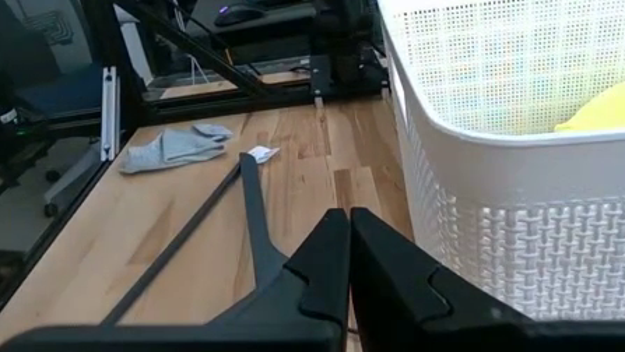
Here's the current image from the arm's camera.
| depth reading for point (546, 74) | 0.427m. |
| lens-to-point (540, 253) distance | 0.193m. |
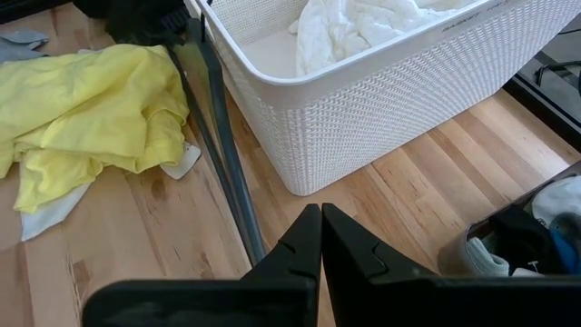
| depth reading for point (31, 14) | 0.526m. |
| lens-to-point (267, 239) distance | 0.328m. |
